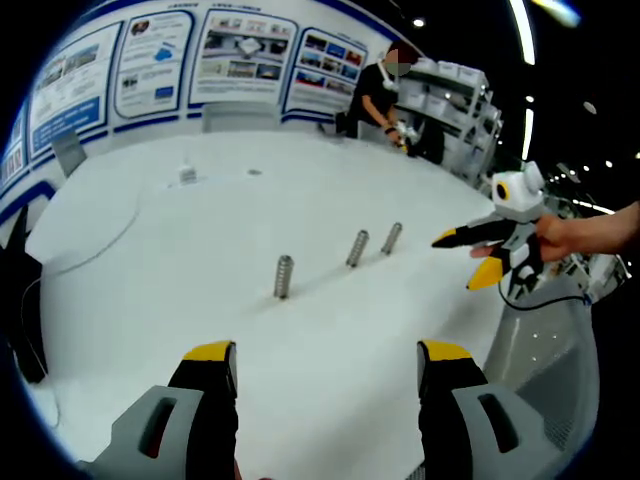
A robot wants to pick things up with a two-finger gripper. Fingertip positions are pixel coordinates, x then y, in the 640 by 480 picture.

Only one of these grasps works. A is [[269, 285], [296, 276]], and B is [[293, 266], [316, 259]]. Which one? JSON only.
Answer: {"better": "A", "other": "misses"}

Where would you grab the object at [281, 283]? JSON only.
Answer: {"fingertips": [[266, 277], [301, 283]]}

